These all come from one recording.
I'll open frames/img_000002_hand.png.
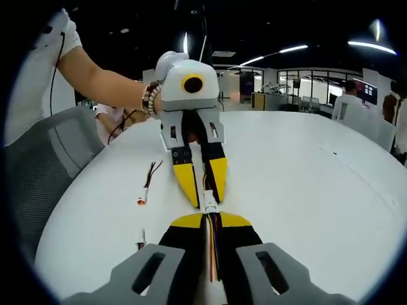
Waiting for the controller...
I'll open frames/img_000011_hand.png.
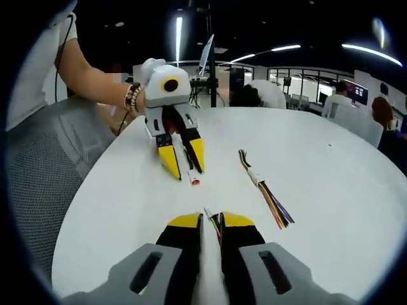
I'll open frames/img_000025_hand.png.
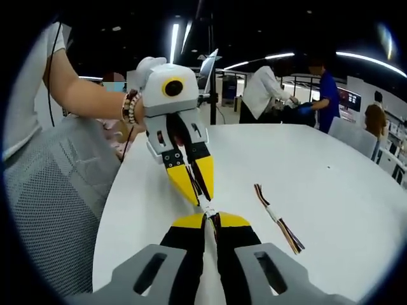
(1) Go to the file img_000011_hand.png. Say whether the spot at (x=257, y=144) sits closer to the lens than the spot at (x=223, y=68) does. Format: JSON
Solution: {"answer": true}
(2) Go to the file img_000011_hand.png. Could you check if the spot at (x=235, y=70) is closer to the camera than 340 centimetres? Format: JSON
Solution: {"answer": false}
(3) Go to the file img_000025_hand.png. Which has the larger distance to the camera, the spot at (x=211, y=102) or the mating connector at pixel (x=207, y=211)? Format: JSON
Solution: {"answer": "spot at (x=211, y=102)"}
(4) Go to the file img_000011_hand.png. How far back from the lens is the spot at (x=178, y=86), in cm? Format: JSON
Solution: {"answer_cm": 19.0}
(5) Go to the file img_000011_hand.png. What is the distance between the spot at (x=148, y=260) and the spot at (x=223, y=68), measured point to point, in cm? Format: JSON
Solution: {"answer_cm": 626.3}
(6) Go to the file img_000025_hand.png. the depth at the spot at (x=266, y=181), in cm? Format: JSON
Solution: {"answer_cm": 26.4}
